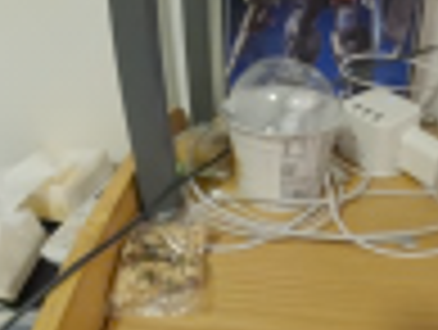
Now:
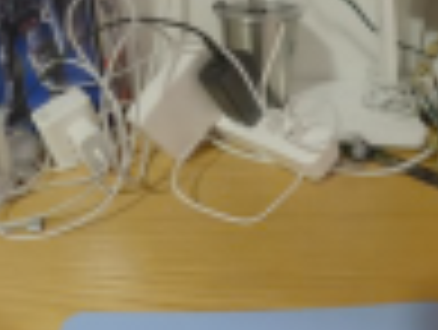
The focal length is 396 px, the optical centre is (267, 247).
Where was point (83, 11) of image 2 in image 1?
[409, 10]
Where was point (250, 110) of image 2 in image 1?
out of view
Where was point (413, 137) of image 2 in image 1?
out of view
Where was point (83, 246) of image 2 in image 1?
out of view
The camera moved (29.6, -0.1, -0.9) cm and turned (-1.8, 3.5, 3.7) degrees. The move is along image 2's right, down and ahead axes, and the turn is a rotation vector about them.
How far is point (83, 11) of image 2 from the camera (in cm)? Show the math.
Same point in image 1: (409, 10)
Lens distortion: too large to triangulate
Depth: about 32.1 cm
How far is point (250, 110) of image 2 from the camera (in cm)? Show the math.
Same point in image 1: out of view, so can't triangulate
Depth: about 34.8 cm
